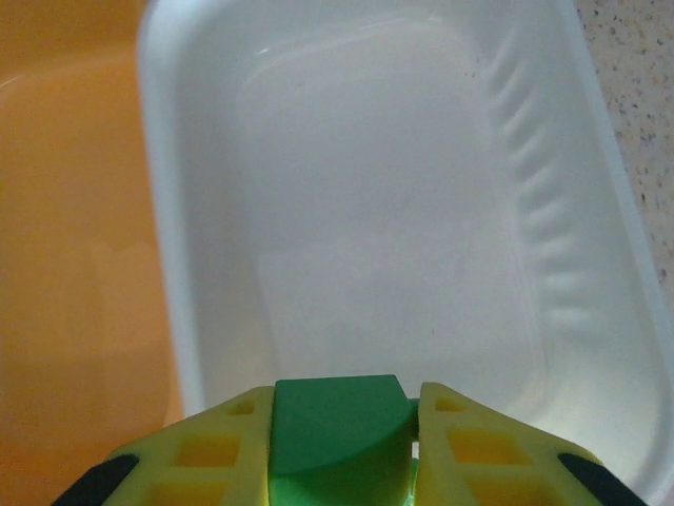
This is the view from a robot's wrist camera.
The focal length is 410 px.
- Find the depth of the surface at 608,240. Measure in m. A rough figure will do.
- It's roughly 0.15 m from the lens.
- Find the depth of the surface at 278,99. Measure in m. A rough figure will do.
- It's roughly 0.22 m from the lens.
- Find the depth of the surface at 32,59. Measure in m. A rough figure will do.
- It's roughly 0.24 m from the lens.
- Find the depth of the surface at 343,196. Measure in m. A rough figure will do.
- It's roughly 0.21 m from the lens.
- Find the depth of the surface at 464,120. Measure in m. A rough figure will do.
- It's roughly 0.21 m from the lens.
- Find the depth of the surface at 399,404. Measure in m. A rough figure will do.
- It's roughly 0.08 m from the lens.
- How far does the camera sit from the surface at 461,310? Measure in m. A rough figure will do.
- I'd estimate 0.20 m.
